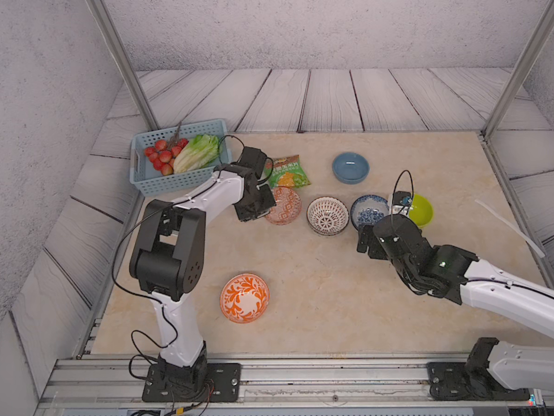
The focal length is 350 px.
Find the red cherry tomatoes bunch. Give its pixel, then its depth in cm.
(161, 156), 112.2 cm
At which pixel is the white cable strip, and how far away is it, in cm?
(529, 243), 96.6 cm
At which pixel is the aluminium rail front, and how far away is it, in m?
(262, 381), 0.760 m
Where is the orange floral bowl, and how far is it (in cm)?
(244, 298), 85.4 cm
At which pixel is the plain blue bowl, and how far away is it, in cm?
(350, 168), 111.3 cm
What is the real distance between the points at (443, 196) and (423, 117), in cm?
30.7
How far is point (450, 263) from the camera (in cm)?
56.7
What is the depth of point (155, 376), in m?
0.75
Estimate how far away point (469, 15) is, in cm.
95.4
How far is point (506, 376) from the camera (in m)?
0.60
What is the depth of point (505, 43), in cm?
101.7
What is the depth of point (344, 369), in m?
0.77
